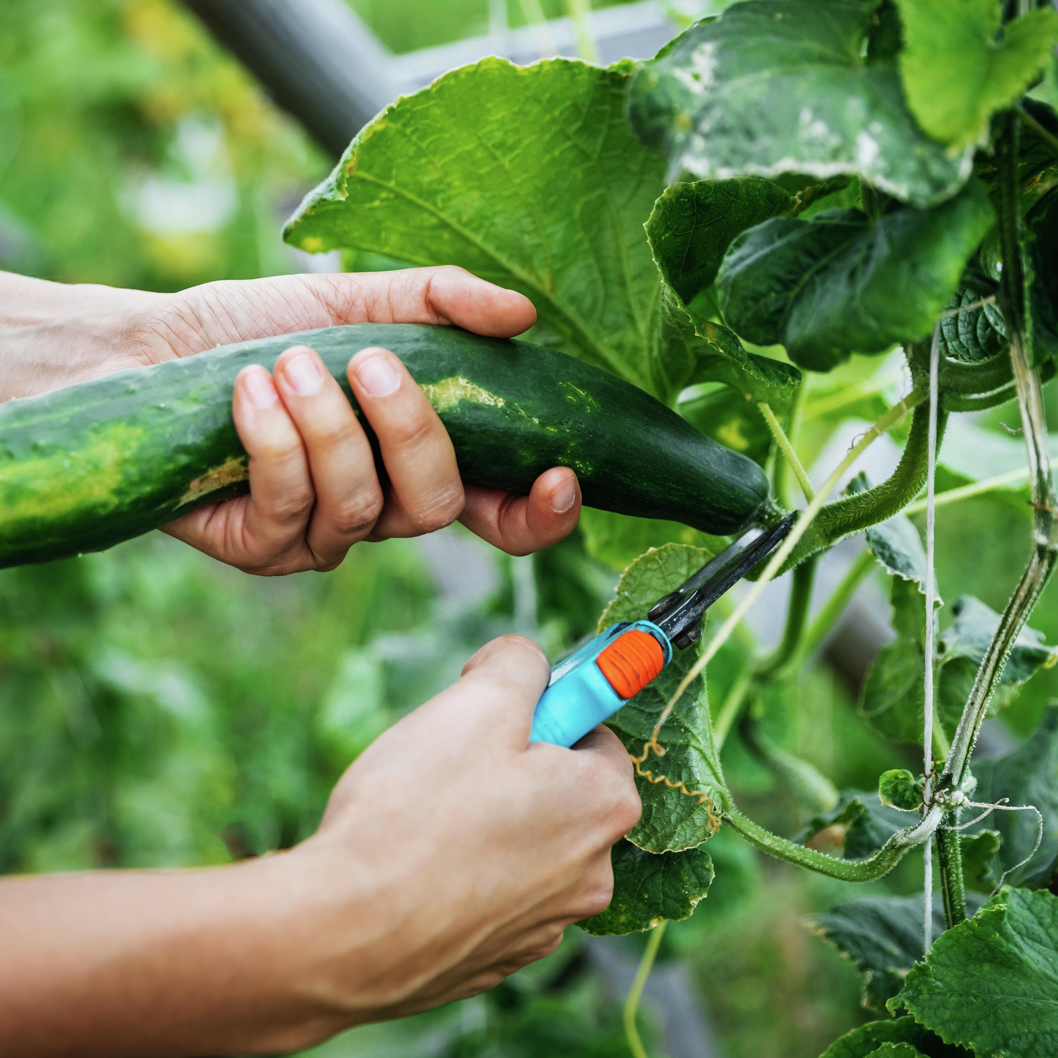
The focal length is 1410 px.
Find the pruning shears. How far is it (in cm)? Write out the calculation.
Position in the image: (642, 645)
Endpoints: (531, 739), (795, 514)
Span in the image = √((795 − 531)² + (739 − 514)²) = 347 px
Real span ≈ 11.7 cm
Depth = focal length × real span ÷ span in the image = 1410 × 11.7 ÷ 347 = 47.5 cm
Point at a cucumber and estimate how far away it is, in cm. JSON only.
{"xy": [204, 460], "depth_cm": 47.4}
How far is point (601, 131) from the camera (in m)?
0.521
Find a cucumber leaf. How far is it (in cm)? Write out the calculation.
Position in the image: (514, 203)
Endpoints: (366, 126), (690, 365)
Span in the image = √((690 − 366)² + (365 − 126)²) = 403 px
Real span ≈ 15.6 cm
Depth = focal length × real span ÷ span in the image = 1410 × 15.6 ÷ 403 = 54.6 cm
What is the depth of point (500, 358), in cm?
50.9
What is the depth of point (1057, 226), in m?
0.443
